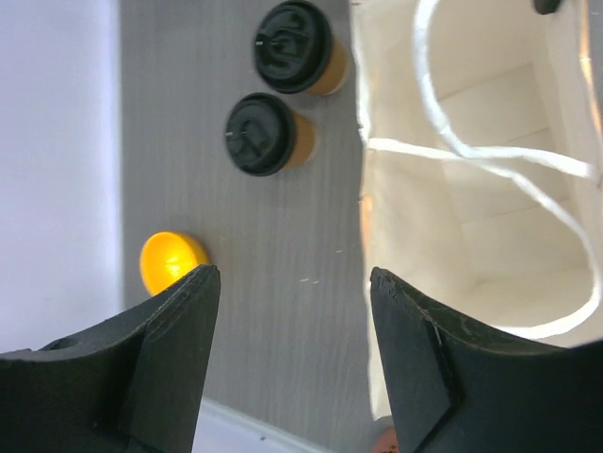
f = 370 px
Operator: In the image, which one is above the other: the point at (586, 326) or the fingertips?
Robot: the fingertips
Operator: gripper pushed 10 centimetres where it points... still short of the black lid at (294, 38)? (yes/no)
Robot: yes
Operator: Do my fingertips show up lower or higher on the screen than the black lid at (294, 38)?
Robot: lower
